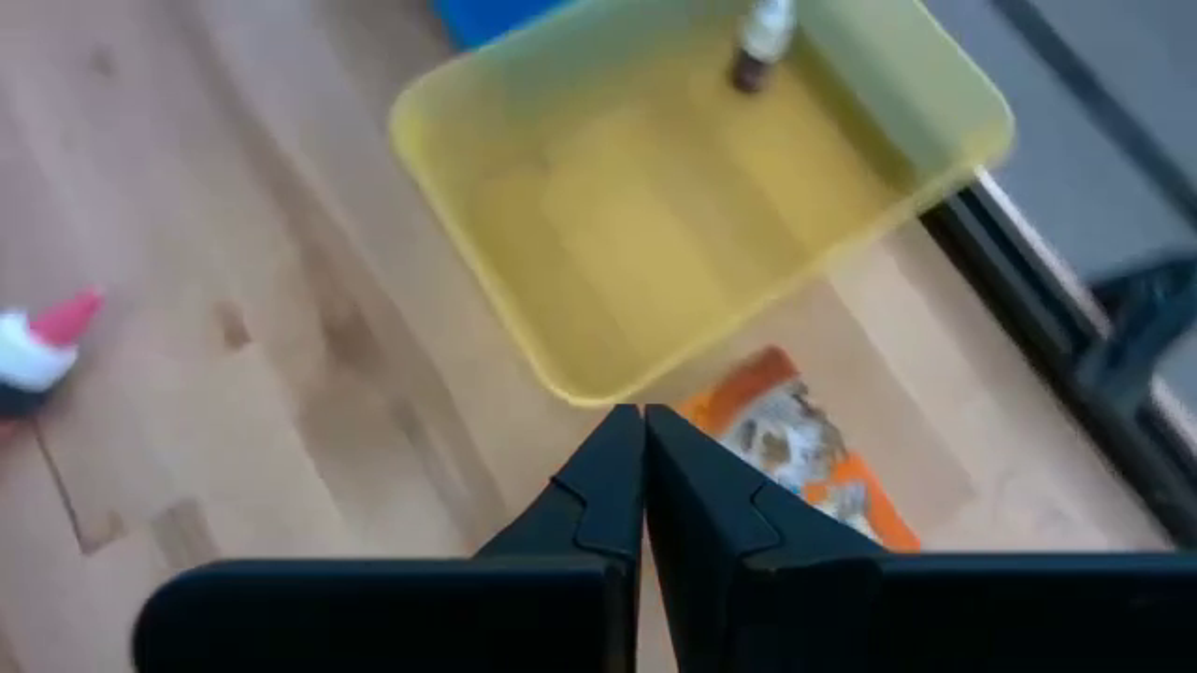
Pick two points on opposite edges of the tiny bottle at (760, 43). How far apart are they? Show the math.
Actual size ≈ 1.9 cm
Opposite edges: (742, 38), (786, 51)
Size in the image = √((786 − 742)² + (51 − 38)²) = 46 px
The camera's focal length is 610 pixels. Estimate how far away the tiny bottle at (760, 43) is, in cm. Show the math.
Distance from the camera = focal length × actual size / size in the image = 610 × 1.9 / 46 = 25.2 cm
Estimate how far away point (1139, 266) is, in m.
0.253
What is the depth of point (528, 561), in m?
0.036
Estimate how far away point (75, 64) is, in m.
0.272
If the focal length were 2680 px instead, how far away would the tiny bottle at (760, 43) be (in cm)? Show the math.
Distance from the camera = focal length × actual size / size in the image = 2680 × 1.9 / 46 = 110.7 cm
